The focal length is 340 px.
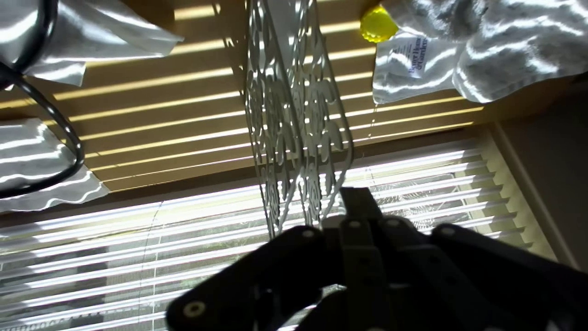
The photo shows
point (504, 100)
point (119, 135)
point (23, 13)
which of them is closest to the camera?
point (23, 13)

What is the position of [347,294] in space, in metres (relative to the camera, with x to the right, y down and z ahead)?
(0.013, 0.032, 0.084)

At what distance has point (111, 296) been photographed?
17.15 inches

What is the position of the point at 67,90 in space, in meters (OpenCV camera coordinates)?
(-0.201, -0.068, 0.295)

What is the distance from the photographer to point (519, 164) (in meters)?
0.462

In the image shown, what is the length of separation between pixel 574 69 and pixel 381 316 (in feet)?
1.156

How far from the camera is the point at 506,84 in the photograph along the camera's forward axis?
31.8 cm

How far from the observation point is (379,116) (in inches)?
16.13

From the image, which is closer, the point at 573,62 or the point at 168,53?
the point at 168,53

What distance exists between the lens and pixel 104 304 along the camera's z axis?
43.2 centimetres

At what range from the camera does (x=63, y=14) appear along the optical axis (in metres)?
0.226

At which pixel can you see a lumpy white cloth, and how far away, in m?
(492,54), 0.297 m

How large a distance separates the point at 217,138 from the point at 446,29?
0.258 metres

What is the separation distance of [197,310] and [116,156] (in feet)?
1.177

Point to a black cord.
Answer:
(79, 151)

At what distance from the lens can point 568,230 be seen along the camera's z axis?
42.0 centimetres

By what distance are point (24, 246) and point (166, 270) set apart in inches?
7.79

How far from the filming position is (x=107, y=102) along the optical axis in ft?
1.036
